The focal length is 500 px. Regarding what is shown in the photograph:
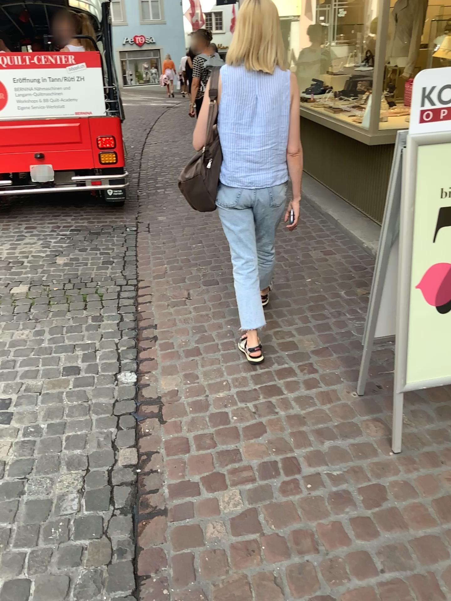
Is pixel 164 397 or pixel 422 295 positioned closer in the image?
pixel 422 295

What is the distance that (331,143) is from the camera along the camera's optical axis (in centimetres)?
400

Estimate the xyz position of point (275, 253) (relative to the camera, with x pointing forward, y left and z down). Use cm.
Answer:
(381, -38, -31)

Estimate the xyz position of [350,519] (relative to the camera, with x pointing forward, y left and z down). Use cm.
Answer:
(169, -42, 76)

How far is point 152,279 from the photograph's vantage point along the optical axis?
3502 millimetres

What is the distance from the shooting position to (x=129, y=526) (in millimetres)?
1729

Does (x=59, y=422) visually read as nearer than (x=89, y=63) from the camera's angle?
Yes

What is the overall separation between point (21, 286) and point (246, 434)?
6.86 ft

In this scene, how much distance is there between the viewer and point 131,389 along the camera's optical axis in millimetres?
2410

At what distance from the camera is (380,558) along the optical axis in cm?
156

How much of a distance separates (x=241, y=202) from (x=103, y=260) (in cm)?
183

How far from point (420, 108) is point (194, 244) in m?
2.65

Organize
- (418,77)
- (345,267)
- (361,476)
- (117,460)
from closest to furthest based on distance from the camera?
(418,77), (361,476), (117,460), (345,267)

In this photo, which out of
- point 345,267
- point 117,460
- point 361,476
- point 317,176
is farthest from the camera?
point 317,176

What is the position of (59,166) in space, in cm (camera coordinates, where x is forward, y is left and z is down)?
(438, 145, -111)

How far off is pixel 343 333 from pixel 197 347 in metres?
0.80

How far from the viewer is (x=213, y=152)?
224 cm

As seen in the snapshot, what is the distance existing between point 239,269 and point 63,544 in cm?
136

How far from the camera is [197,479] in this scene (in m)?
1.90

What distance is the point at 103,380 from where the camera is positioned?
247 centimetres

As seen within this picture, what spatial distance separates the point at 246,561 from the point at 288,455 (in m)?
0.47

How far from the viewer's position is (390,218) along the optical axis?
69.8 inches
